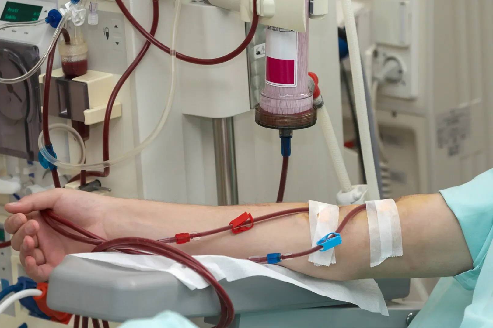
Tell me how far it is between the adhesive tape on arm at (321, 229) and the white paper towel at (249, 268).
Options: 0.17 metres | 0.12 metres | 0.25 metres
0.12 metres
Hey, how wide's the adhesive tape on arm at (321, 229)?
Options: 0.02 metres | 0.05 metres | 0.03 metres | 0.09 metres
0.03 metres
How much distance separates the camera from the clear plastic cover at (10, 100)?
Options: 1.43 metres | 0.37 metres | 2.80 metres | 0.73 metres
1.43 metres
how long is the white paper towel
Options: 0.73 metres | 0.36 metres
0.36 metres
